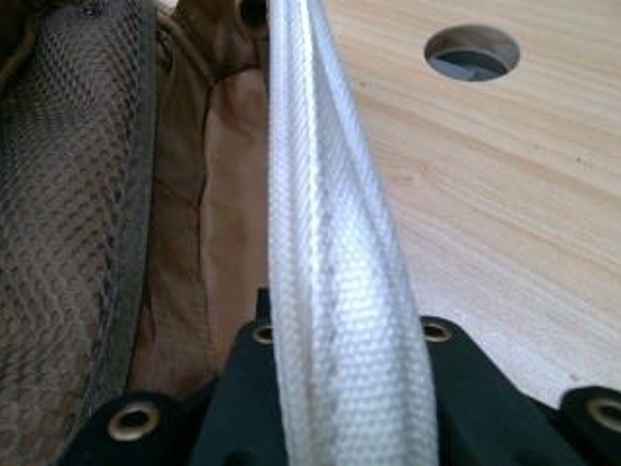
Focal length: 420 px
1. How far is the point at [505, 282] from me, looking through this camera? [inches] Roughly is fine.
6 inches
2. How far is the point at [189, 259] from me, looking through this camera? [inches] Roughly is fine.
7 inches
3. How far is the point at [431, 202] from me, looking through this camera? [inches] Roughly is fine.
7 inches
